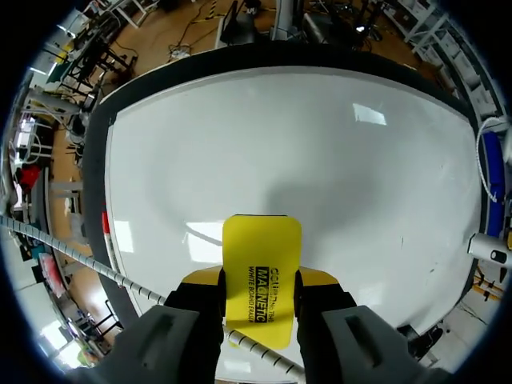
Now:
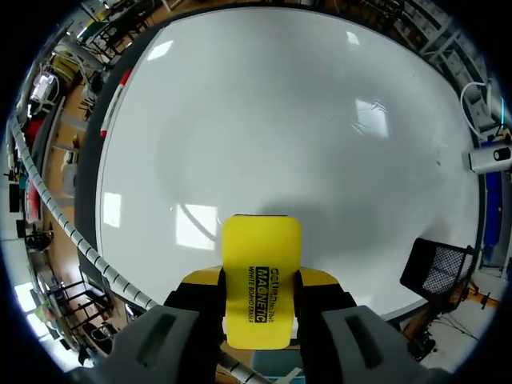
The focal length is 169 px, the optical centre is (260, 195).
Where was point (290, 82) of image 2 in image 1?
hidden
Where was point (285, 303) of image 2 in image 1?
moved
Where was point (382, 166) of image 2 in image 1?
hidden
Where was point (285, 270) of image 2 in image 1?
moved
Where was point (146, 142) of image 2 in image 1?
hidden
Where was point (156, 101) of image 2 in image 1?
[164, 284]
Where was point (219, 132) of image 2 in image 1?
hidden
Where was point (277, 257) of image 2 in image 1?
moved
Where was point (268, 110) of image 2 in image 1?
hidden
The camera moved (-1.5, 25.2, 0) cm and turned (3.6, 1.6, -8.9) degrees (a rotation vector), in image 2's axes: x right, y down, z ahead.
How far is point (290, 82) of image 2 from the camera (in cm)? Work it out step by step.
Same point in image 1: hidden, so can't triangulate
Depth: about 17.2 cm
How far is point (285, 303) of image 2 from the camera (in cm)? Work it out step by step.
Same point in image 1: it moved, so can't triangulate
Depth: about 8.6 cm
